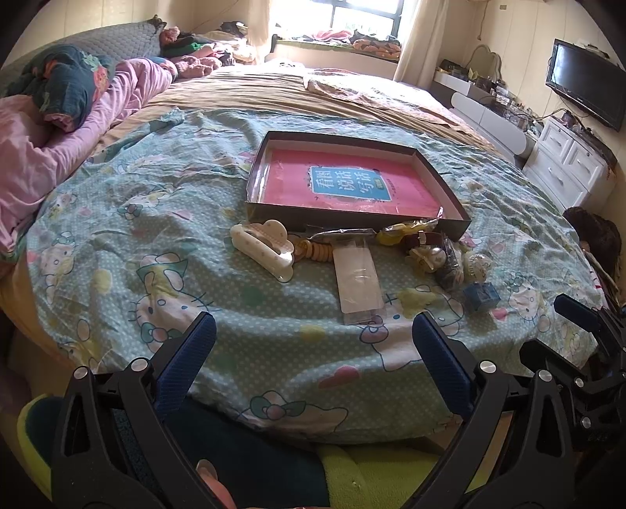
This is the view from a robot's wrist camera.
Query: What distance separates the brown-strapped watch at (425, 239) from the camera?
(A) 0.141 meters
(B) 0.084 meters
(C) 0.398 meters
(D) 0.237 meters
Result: D
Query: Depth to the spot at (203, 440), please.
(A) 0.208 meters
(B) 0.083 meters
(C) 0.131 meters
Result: C
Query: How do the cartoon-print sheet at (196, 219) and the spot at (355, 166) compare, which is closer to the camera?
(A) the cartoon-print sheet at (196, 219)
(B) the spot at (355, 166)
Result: A
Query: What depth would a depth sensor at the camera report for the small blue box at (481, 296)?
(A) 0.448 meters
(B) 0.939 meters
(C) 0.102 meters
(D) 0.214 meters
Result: D
